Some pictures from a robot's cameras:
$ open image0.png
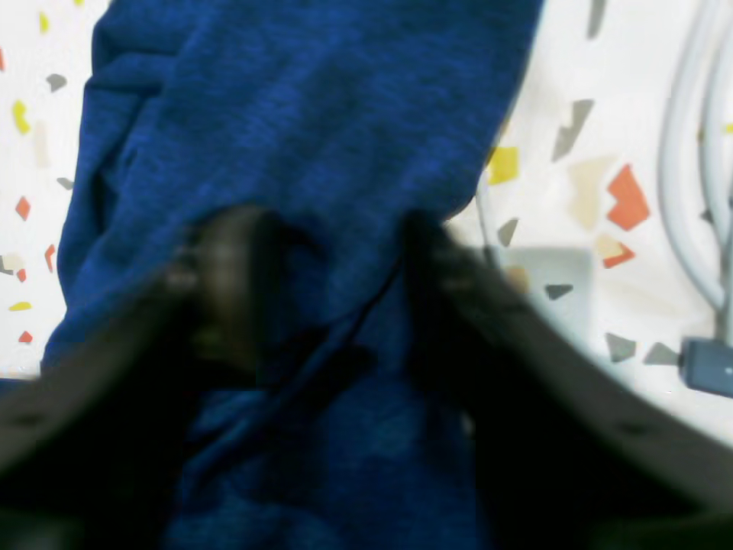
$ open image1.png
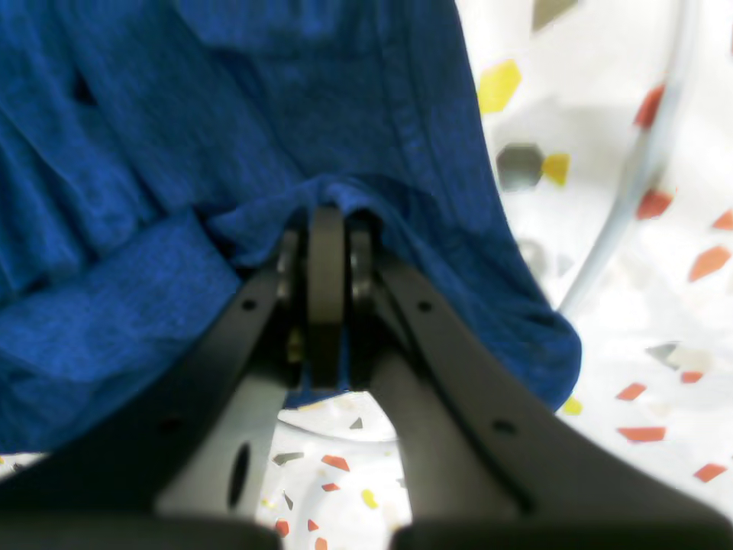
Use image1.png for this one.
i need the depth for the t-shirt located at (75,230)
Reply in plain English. Estimated at 143 millimeters.
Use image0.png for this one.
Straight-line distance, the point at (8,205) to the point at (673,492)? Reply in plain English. Close to 219 millimeters.
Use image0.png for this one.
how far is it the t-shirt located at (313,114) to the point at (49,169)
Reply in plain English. approx 120 millimeters
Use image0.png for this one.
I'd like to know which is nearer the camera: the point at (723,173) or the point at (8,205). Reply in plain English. The point at (723,173) is closest.
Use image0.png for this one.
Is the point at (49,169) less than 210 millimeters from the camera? yes
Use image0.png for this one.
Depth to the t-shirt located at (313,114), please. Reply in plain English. Its depth is about 107 millimeters.
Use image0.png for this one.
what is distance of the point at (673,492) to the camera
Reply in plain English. 47 millimeters, roughly.
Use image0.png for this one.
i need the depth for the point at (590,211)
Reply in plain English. Close to 117 millimeters.
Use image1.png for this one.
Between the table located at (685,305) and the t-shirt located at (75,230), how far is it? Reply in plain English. The distance is about 202 millimeters.
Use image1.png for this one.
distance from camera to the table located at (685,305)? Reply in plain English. The depth is 132 millimeters.
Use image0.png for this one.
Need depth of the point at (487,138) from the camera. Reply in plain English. Depth: 108 millimeters.
